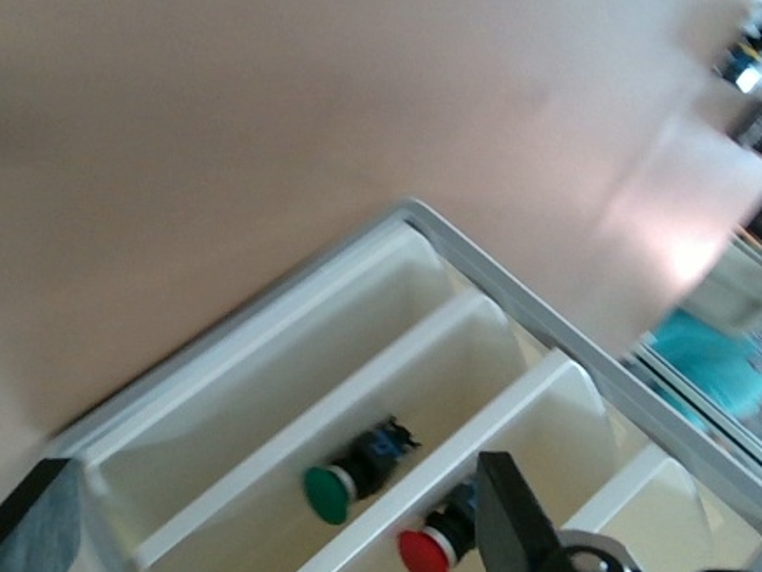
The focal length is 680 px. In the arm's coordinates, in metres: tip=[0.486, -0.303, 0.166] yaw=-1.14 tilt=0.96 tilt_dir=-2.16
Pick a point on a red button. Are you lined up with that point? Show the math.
Red button: at (430, 555)
Where the gripper would land if lowered straight down: (20, 100)
Offset right in the picture ≈ 0.082 m
Offset up in the picture ≈ -0.258 m
Picture right, in the arm's axes = (cos(yaw), sin(yaw)) = (cos(-1.14), sin(-1.14)) = (0.418, -0.909)
Picture up, in the arm's axes = (-sin(yaw), cos(yaw)) = (0.909, 0.418)
Move = offset right × picture right + offset up × picture up = 0.082 × (0.418, -0.909) + (-0.258) × (0.909, 0.418) = (-0.200, -0.182) m
New position = tip + move = (0.486, -0.303) + (-0.200, -0.182) = (0.286, -0.485) m
Length of the move = √((-0.200)² + (-0.182)²) = 0.270 m
Lined up (within 0.02 m)? 0.270 ≥ 0.02, so no
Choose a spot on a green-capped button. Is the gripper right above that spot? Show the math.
Green-capped button: at (332, 494)
Where the gripper would land if lowered straight down: (20, 100)
Offset right in the picture ≈ 0.061 m
Offset up in the picture ≈ -0.274 m
Picture right, in the arm's axes = (cos(yaw), sin(yaw)) = (cos(-1.14), sin(-1.14)) = (0.418, -0.909)
Picture up, in the arm's axes = (-sin(yaw), cos(yaw)) = (0.909, 0.418)
Move = offset right × picture right + offset up × picture up = 0.061 × (0.418, -0.909) + (-0.274) × (0.909, 0.418) = (-0.224, -0.170) m
New position = tip + move = (0.486, -0.303) + (-0.224, -0.170) = (0.262, -0.473) m
Length of the move = √((-0.224)² + (-0.170)²) = 0.281 m
Lined up (within 0.02 m)? 0.281 ≥ 0.02, so no
